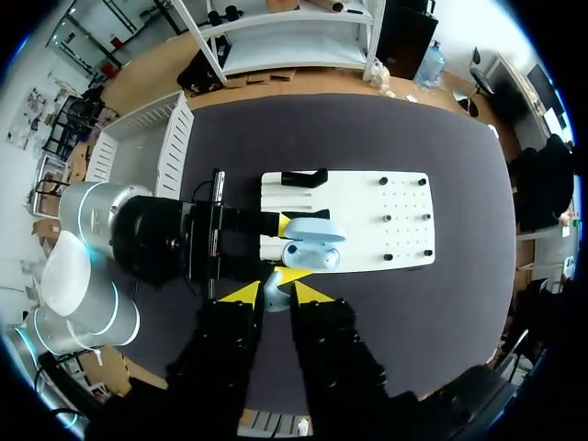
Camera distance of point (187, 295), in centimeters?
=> Roughly 30.5 centimeters.
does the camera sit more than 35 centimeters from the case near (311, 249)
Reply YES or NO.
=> NO.
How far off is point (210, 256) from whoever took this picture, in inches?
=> Roughly 6.6 inches.
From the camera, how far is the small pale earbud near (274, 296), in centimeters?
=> Roughly 10.8 centimeters.
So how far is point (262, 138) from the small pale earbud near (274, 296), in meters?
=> Roughly 0.297 meters.
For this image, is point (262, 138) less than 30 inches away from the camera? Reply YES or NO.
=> YES.
